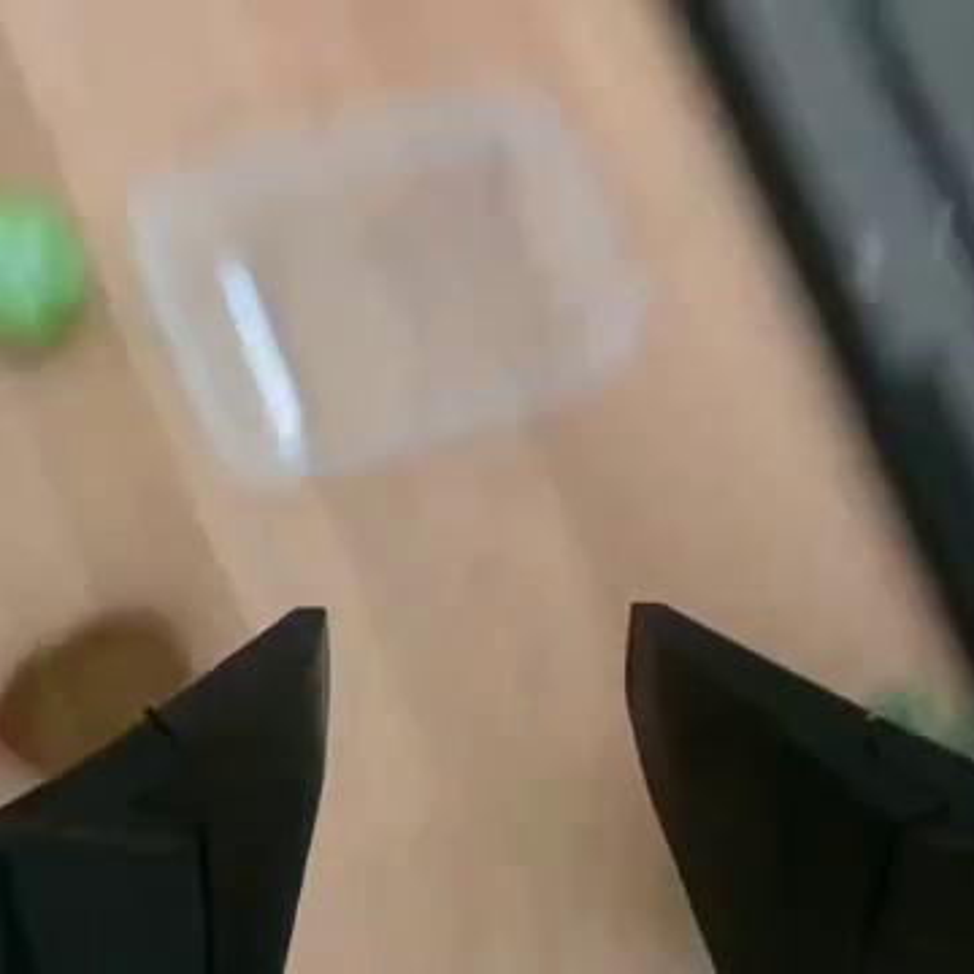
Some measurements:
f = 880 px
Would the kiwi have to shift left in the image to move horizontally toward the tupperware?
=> no
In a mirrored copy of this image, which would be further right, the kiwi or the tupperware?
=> the kiwi
